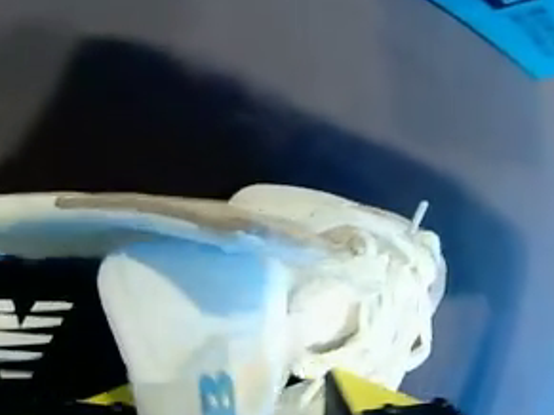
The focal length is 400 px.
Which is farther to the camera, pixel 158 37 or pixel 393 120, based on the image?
pixel 393 120

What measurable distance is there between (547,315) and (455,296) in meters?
0.32

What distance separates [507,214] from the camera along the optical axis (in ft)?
1.29

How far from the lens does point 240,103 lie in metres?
0.21

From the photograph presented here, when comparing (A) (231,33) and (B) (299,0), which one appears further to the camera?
(B) (299,0)

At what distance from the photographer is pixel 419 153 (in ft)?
0.97

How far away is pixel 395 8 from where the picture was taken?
0.956ft

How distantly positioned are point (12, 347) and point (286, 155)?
167 millimetres

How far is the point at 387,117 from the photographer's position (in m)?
0.27

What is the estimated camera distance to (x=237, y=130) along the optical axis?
20.5cm

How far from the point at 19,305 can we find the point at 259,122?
0.492 feet

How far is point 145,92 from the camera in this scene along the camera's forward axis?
178 mm

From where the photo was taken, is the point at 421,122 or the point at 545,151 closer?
the point at 421,122

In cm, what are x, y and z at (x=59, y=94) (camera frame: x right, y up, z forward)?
(-9.6, 5.1, 15.5)

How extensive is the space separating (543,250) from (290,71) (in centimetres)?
46.3

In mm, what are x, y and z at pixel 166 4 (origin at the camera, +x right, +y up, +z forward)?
(-56, 106, 184)

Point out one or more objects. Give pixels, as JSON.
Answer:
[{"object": "pale padded tongue", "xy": [193, 364]}]

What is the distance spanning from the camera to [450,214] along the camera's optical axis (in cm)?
31.8
